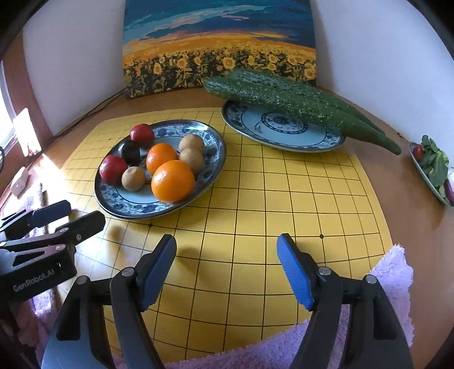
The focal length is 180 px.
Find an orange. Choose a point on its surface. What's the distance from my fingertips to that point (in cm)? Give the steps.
Where the fingertips would meet: at (228, 238), depth ~ 12.9 cm
Orange: at (174, 181), depth ~ 12.2 cm
Ahead = object depth - fingertip depth = 12.2 - 12.9 = -0.7 cm
Right of the fingertips ~ -4.0 cm
Down from the fingertips ~ -4.3 cm
Total distance = sqrt(ahead**2 + right**2 + down**2) = sqrt((-0.7)**2 + (-4.0)**2 + (-4.3)**2) = 5.9 cm
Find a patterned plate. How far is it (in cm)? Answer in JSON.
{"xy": [276, 130], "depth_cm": 20.8}
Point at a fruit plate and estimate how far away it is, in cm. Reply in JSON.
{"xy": [120, 203], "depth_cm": 14.3}
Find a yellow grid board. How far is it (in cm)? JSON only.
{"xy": [226, 296], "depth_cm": 10.0}
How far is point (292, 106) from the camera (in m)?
0.18
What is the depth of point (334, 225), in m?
0.13
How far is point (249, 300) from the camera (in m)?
0.10
